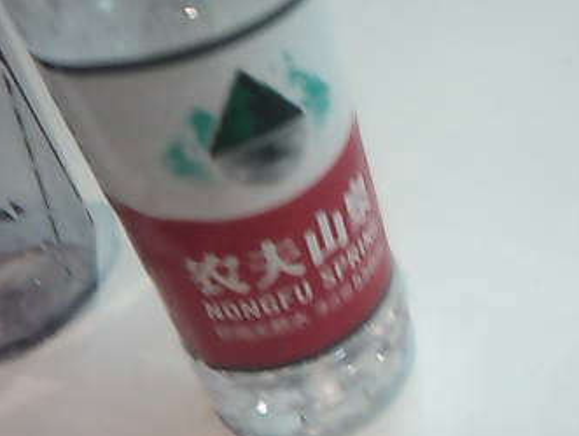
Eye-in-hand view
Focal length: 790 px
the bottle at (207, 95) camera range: 155 mm
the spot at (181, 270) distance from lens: 186 mm
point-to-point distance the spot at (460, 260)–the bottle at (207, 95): 141 mm
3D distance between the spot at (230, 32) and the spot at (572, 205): 171 mm
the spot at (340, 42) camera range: 421 mm
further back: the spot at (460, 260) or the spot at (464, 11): The spot at (464, 11)
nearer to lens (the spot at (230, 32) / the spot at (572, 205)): The spot at (230, 32)
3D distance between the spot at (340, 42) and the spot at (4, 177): 215 mm
